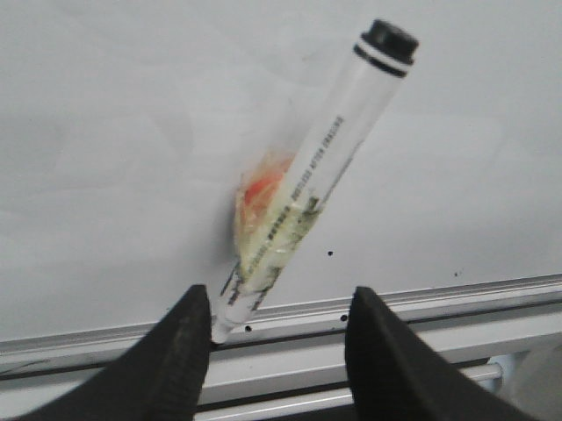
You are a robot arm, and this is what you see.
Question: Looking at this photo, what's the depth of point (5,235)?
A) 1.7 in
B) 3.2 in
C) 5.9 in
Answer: C) 5.9 in

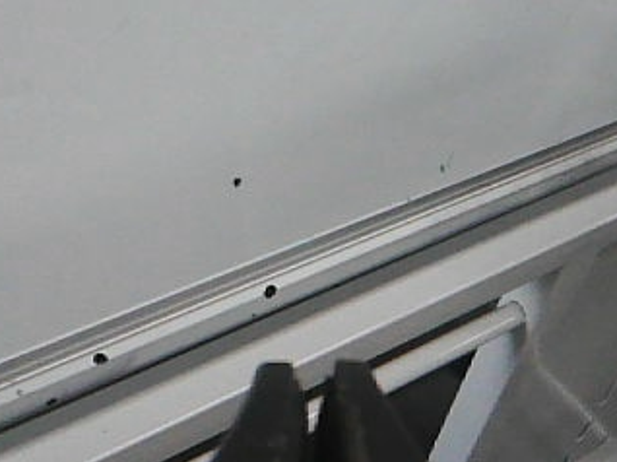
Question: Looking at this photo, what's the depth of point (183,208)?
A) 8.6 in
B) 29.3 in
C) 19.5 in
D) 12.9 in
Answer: A) 8.6 in

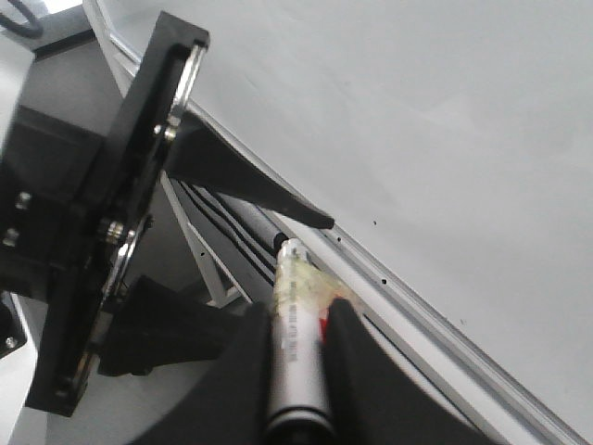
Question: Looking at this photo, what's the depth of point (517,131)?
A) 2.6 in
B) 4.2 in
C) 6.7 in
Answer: C) 6.7 in

